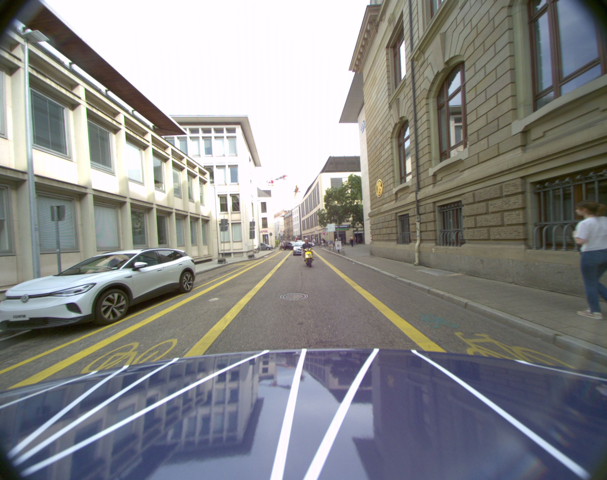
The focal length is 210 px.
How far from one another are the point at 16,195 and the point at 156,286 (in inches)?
232

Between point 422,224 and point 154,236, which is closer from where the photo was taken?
point 422,224

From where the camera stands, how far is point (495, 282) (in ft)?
19.7

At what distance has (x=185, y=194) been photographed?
16.7 metres

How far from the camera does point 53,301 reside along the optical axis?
12.8 feet

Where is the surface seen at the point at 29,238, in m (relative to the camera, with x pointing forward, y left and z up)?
(6.78, 8.74, 0.13)

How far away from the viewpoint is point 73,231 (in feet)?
28.2

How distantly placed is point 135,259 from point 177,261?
5.37 ft

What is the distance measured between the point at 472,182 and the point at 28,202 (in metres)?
14.0

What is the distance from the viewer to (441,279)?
7.24 metres

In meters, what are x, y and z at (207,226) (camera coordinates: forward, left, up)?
(20.56, 9.38, 1.56)

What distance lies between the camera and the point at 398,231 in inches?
480

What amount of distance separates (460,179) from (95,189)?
15066 mm

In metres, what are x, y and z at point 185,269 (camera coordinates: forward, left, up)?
(7.42, 4.15, -0.94)

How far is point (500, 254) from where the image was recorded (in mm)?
5842

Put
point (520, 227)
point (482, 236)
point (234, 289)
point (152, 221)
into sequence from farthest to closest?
point (152, 221) → point (234, 289) → point (482, 236) → point (520, 227)

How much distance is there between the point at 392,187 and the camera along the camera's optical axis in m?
12.5

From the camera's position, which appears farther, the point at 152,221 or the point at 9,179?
the point at 152,221

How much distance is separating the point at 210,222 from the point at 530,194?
21299 mm

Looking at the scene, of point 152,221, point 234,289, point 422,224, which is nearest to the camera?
point 234,289

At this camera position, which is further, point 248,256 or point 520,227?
point 248,256

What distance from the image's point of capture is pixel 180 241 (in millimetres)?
16141

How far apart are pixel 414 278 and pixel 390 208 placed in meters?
5.91
